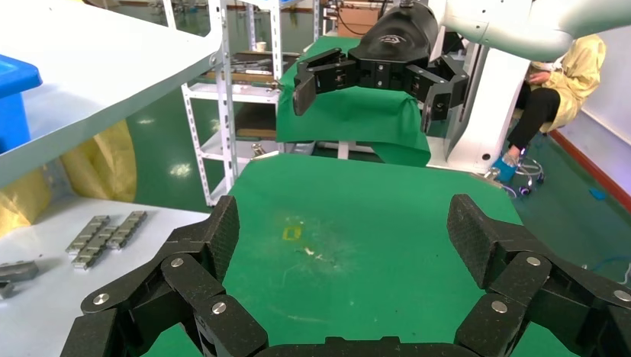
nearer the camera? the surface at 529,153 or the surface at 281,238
the surface at 281,238
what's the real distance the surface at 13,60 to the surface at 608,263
2324 mm
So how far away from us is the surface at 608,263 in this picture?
1685 mm
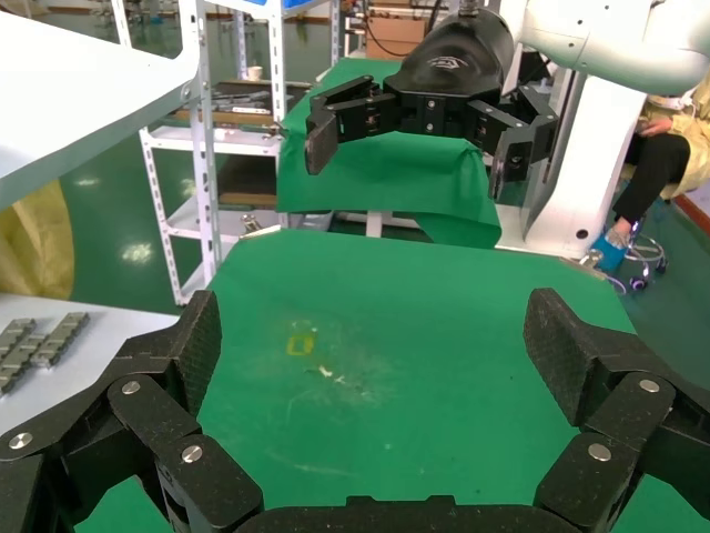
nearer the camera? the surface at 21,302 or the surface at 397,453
the surface at 397,453
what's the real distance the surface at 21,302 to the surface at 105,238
1530 mm
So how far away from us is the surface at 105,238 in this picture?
2155 mm
